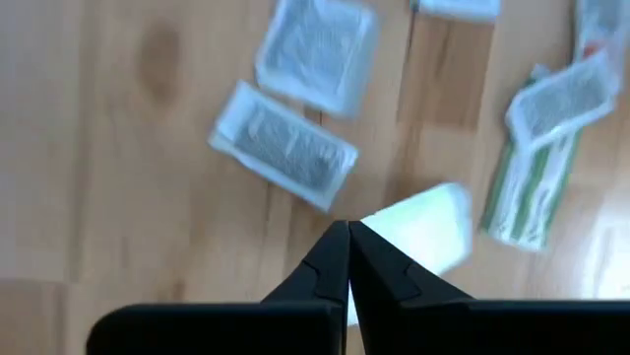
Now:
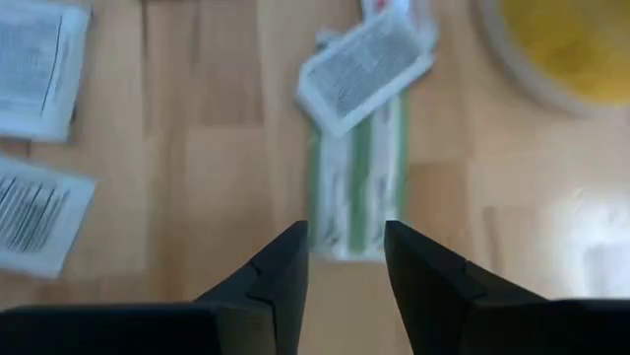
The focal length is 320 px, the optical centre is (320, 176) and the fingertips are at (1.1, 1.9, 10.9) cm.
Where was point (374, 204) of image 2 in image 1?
[534, 209]
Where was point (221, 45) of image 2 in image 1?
[460, 63]
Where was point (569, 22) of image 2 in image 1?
out of view
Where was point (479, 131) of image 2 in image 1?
[625, 170]
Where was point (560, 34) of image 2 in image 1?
out of view
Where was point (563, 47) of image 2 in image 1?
out of view
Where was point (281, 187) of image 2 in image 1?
[475, 182]
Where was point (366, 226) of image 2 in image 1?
[526, 223]
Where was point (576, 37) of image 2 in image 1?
out of view
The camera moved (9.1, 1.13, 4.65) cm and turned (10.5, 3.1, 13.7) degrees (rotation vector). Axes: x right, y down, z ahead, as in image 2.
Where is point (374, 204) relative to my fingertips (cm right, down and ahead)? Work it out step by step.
In image 1: (534, 209)
Lens distortion: small
Without the rotation = (534, 209) rotated by (-10.5, -3.1, -13.7) degrees = (523, 217)
Shift in x = 523 − 374 = 149 px
Pixels from centre = 523 − 320 = 203 px
Depth = (focal length × move right − pixels from centre × move ahead) / shift = (320 × 9.1 − 203 × 4.65) / 149 = (2912 − 943.95) / 149 = 1968.05 / 149 = 13.2 cm
Right of the camera = (x − centre x) × depth / focal length = (374 − 320) × 13.2 / 320 = 2.2 cm
Down from the camera = (y − centre y) × depth / focal length = (204 − 176) × 13.2 / 320 = 1.2 cm
Offset = (right, down, depth) − fingertips = (2.2, 1.2, 13.2) − (1.1, 1.9, 10.9) = (1.1, -0.7, 2.3) cm
Is that point where the fingertips would close? no
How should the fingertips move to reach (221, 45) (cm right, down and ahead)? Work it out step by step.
In image 1: (460, 63)
Lens distortion: small
Without the rotation = (460, 63) rotated by (-10.5, -3.1, -13.7) degrees = (412, 101)
Shift in x = 412 − 221 = 191 px
Pixels from centre = 412 − 320 = 92 px
Depth = (focal length × move right − pixels from centre × move ahead) / shift = (320 × 9.1 − 92 × 4.65) / 191 = (2912 − 427.8) / 191 = 2484.2 / 191 = 13.0 cm
Right of the camera = (x − centre x) × depth / focal length = (221 − 320) × 13.0 / 320 = -4.0 cm
Down from the camera = (y − centre y) × depth / focal length = (45 − 176) × 13.0 / 320 = -5.3 cm
Offset = (right, down, depth) − fingertips = (-4.0, -5.3, 13.0) − (1.1, 1.9, 10.9) = (-5.1, -7.2, 2.1) cm
Is that point where the fingertips would close? no
